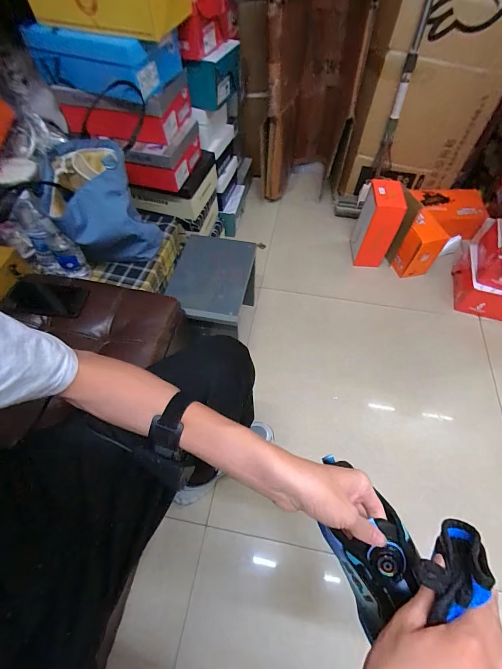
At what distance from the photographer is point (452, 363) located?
106.2cm

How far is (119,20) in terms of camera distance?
71.0 cm

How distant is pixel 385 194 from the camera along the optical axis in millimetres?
1085

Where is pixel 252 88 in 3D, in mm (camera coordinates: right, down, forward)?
(6, -980, 1276)

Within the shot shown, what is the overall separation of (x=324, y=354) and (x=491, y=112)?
1.022 metres

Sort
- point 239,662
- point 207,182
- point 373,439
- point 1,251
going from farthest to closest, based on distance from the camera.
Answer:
1. point 207,182
2. point 373,439
3. point 1,251
4. point 239,662

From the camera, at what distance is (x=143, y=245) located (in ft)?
2.701

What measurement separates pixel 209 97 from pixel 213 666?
1450mm

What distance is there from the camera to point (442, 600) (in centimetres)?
26.5

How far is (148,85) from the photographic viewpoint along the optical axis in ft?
2.715

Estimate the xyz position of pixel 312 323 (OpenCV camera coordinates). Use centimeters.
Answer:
(21.9, -3.9, 113.1)

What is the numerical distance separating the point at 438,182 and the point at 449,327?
631 mm

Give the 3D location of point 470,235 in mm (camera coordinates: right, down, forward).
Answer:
(924, -415, 1348)

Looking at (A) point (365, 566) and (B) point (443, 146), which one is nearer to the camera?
(A) point (365, 566)

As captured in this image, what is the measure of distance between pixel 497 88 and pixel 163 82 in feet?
3.486

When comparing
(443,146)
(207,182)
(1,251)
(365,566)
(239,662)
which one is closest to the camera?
(365,566)

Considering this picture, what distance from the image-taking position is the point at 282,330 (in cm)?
110.7

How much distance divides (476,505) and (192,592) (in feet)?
2.490

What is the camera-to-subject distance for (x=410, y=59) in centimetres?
100.3

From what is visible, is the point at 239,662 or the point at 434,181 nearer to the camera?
the point at 239,662

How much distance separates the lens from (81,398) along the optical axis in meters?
0.363

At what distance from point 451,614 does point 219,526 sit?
654mm

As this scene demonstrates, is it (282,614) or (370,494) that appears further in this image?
(282,614)
